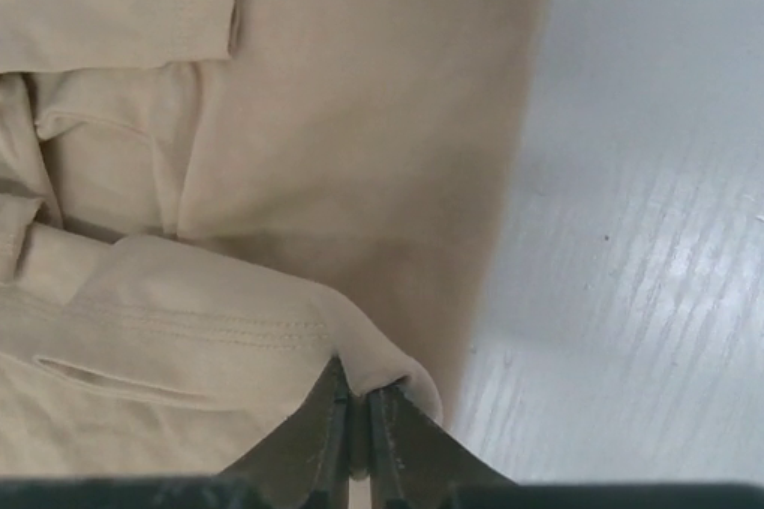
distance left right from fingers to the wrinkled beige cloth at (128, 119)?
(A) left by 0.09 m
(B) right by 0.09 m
A
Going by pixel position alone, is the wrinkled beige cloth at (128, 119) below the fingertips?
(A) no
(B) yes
A
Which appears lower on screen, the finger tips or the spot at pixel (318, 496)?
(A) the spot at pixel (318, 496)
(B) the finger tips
A
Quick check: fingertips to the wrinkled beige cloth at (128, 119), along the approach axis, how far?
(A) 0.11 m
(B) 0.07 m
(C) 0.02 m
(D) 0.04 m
A
